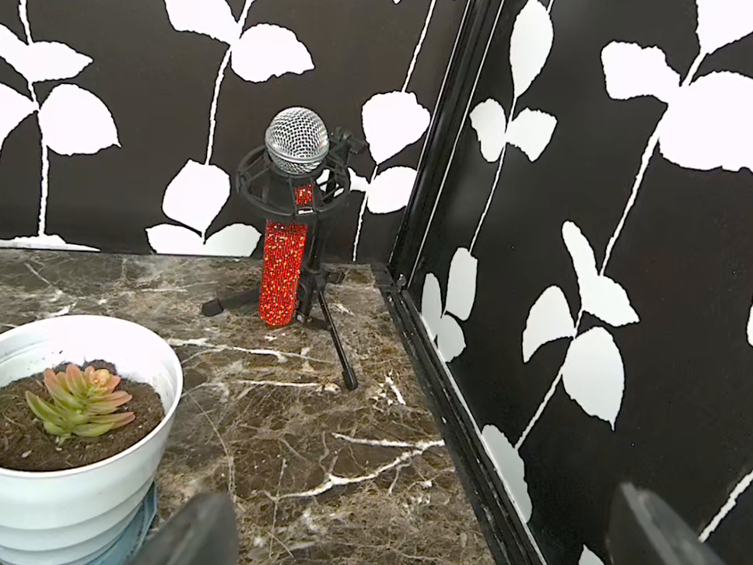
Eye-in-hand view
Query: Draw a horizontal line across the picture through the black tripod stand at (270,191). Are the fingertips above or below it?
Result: below
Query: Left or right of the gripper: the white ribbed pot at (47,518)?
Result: left
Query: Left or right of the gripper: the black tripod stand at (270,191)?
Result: left
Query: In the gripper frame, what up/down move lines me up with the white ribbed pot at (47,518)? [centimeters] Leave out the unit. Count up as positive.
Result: -19.3
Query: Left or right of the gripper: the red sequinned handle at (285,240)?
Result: left
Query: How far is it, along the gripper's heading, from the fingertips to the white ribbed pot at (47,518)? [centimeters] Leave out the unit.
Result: 13.1
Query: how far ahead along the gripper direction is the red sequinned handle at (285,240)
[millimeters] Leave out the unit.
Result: 363
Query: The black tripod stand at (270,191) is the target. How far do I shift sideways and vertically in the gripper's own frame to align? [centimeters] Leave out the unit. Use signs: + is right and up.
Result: [-12.7, -9.6]
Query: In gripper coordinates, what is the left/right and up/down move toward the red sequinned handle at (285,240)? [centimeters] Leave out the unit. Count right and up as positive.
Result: [-12.5, -15.2]
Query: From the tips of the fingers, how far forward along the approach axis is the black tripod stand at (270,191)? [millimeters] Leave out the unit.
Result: 343
